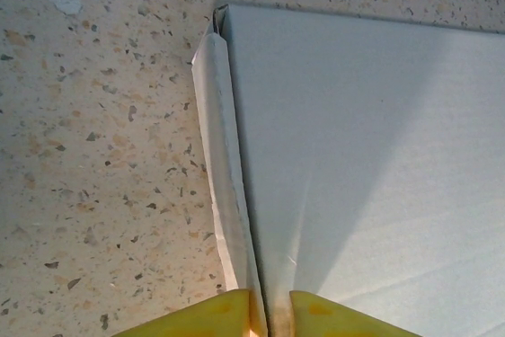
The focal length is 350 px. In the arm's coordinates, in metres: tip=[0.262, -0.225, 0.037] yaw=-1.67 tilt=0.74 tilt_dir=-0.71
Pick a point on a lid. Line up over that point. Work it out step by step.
Lid: pixel (380, 146)
Where the gripper would land: (268, 310)
Gap right in the picture: about 0.040 m
Gap up in the picture: about 0.047 m
Picture right, in the arm's axes = (cos(yaw), sin(yaw)) = (cos(-1.67), sin(-1.67)) = (-0.099, -0.995)
Picture up, in the arm's axes = (-sin(yaw), cos(yaw)) = (0.995, -0.099)
Move = gap right * picture right + gap up * picture up = 0.040 * (-0.099, -0.995) + 0.047 * (0.995, -0.099) = (0.043, -0.044) m
Goal = tip + move = (0.262, -0.225) + (0.043, -0.044) = (0.305, -0.269) m
Length of the move = sqrt(0.043^2 + (-0.044)^2) = 0.062 m
Lined up to begin with (within 0.02 m)? 0.062 >= 0.02, so no
